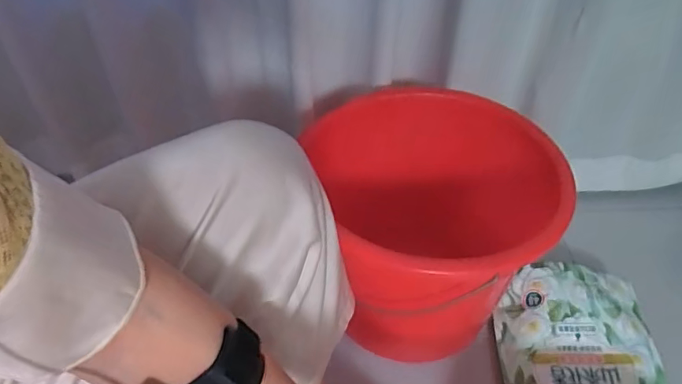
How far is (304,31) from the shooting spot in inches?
41.34

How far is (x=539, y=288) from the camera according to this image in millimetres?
738

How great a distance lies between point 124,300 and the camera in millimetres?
240

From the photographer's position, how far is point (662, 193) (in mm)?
962

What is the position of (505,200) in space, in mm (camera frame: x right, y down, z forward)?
(244, 12, 721)

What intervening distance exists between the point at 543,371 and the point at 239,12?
68.8 centimetres

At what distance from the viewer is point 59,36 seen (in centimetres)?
73.2

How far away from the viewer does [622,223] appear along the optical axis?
928 millimetres

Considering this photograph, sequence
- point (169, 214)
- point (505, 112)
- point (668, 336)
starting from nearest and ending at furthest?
1. point (169, 214)
2. point (505, 112)
3. point (668, 336)

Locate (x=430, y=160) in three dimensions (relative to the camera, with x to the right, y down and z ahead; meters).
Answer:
(0.133, -0.048, 0.723)

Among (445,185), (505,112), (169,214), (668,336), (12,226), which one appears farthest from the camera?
(668,336)

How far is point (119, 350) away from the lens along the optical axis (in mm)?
255

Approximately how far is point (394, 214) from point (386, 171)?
0.248ft

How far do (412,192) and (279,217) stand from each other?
0.426 meters

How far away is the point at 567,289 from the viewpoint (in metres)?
0.735

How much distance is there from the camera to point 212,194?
330mm

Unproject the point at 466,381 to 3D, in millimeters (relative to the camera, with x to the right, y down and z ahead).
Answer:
(177, 267, 684)

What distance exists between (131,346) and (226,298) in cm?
9.4

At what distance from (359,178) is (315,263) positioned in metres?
0.361

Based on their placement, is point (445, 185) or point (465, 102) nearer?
point (465, 102)

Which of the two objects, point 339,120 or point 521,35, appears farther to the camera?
point 521,35

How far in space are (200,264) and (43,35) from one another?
0.595m

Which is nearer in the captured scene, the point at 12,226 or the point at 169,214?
the point at 12,226
